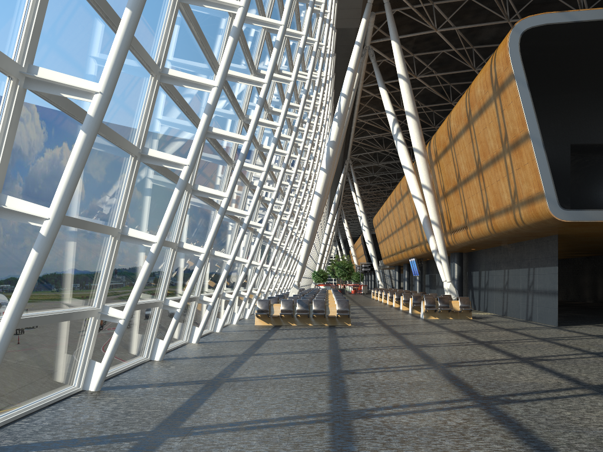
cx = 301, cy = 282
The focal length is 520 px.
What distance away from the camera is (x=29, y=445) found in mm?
4752

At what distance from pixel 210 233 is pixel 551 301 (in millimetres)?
12919

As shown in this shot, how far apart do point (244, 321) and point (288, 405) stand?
43.6ft

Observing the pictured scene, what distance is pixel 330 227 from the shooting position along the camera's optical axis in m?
56.8

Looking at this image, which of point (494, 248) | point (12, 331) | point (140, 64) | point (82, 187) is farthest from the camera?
point (494, 248)

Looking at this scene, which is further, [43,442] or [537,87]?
[537,87]

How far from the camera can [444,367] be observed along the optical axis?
355 inches

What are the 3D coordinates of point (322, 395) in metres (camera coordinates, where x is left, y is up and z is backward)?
(-0.28, -1.49, -6.80)

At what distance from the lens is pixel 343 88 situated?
23.3m

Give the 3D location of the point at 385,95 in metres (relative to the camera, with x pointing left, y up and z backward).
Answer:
(-4.54, 10.13, -28.07)

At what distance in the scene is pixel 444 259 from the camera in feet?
81.0

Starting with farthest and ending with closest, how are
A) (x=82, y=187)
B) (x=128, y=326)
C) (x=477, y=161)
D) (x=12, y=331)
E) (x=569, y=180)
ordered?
(x=569, y=180), (x=477, y=161), (x=128, y=326), (x=82, y=187), (x=12, y=331)

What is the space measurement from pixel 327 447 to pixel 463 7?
3250cm

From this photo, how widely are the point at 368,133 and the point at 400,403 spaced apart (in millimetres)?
51531

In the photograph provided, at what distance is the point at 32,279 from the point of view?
14.3 ft

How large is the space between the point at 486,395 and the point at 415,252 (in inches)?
1098

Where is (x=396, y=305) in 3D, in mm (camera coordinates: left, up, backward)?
(-5409, -1332, -29526)

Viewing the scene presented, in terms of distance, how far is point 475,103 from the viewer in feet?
54.8

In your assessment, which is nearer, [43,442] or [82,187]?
[43,442]

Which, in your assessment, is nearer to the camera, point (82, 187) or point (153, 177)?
point (82, 187)

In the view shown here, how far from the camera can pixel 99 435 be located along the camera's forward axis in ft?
16.5

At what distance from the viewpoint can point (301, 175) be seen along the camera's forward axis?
67.0 feet

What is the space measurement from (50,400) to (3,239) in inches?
95.4
